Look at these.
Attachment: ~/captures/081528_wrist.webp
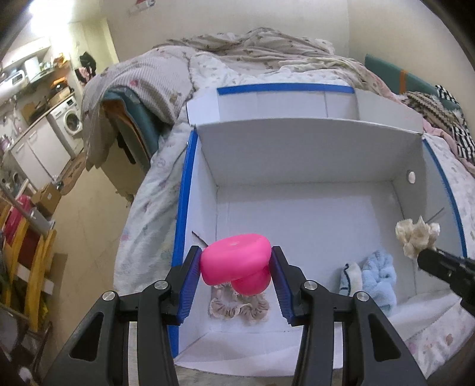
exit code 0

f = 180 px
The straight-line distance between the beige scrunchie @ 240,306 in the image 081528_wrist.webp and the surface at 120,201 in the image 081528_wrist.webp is 1164 millimeters.
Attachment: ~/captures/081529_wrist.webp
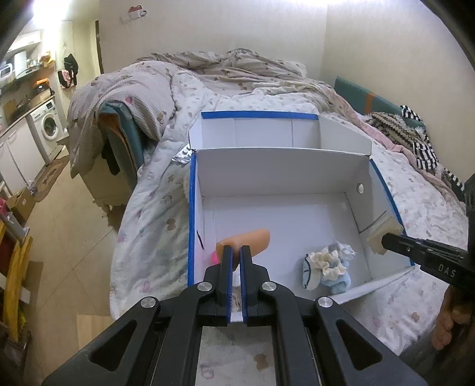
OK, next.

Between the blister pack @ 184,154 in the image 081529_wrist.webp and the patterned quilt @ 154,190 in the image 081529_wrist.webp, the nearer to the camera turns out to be the patterned quilt.
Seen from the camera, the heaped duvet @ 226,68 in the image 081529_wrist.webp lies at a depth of 1125 millimeters.
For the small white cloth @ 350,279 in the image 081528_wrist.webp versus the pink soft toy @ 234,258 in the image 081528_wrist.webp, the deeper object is the small white cloth.
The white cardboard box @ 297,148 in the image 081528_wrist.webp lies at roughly 211 millimeters from the camera.
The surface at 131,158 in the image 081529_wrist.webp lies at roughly 475 millimeters from the camera.
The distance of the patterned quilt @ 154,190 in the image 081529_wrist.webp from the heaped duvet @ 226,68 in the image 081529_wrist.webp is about 1226 millimeters.
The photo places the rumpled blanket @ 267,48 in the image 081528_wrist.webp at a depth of 933 millimeters.
